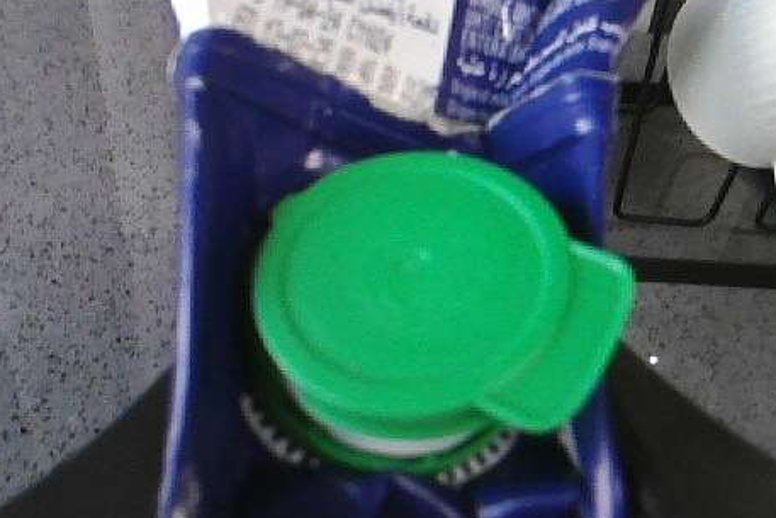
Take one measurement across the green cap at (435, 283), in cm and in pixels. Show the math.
Actual size ≈ 2.9 cm
Edge pixels: (390, 155), (492, 442)
Apparent size = √((492 - 390)² + (442 - 155)²) = 305 px
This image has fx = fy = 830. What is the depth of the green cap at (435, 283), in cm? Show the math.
Distance from the camera = focal length × actual size / apparent size = 830 × 2.9 / 305 = 7.9 cm
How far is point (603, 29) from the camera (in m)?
0.088
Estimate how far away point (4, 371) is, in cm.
29.9
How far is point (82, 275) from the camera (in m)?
0.335
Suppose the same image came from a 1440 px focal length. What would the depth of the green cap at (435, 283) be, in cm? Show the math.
Distance from the camera = focal length × actual size / apparent size = 1440 × 2.9 / 305 = 13.7 cm
